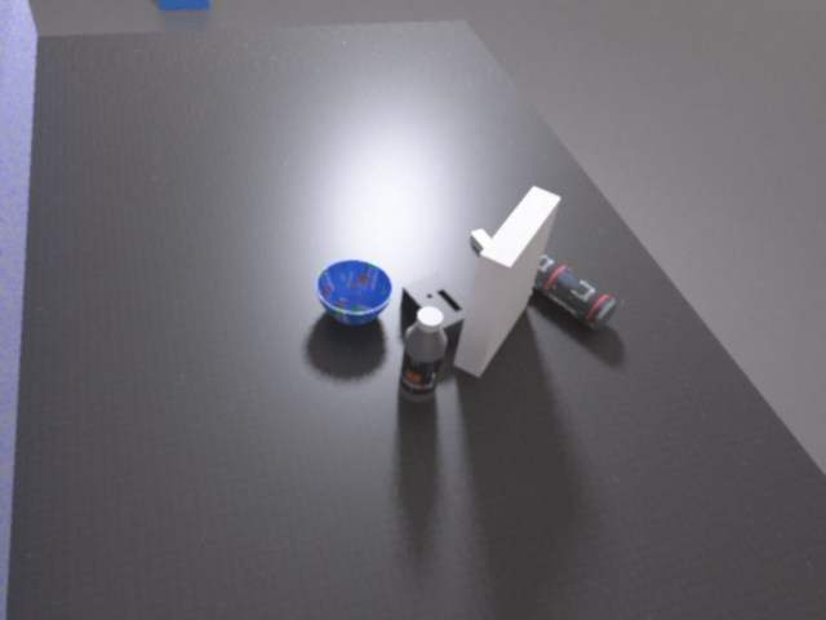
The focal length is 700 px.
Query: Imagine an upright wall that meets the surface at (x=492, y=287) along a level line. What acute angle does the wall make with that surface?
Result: 0 degrees
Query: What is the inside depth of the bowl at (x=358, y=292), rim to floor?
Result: 2.0 inches
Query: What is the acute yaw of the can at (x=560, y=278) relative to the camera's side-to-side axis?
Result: 46 degrees
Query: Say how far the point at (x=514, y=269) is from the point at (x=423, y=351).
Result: 5.9 inches
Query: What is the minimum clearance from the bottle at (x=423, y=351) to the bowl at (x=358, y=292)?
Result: 3.2 inches
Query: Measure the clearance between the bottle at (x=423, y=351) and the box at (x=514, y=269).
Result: 1.6 inches
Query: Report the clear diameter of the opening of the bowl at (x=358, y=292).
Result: 4.2 inches
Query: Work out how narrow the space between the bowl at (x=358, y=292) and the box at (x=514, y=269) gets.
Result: 4.6 inches
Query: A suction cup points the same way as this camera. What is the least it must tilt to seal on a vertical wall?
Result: 46 degrees
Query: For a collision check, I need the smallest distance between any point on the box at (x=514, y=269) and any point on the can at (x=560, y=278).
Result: 1.2 inches
